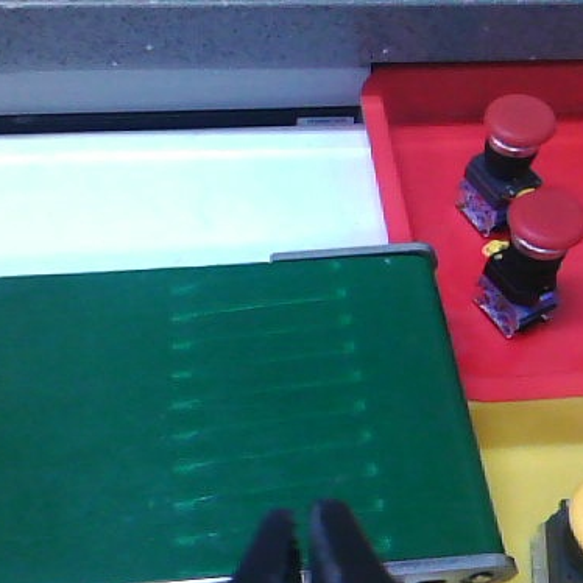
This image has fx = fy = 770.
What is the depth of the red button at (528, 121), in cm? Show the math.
Physical size ≈ 3.6 cm
Opposite edges: (485, 121), (555, 121)
Size in pixels = 555 - 485 = 70 px
Distance = focal length · physical size / size in pixels = 770 · 3.6 / 70 = 39.6 cm
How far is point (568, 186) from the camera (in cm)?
49.1
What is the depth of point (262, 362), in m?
0.33
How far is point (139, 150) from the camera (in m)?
0.50
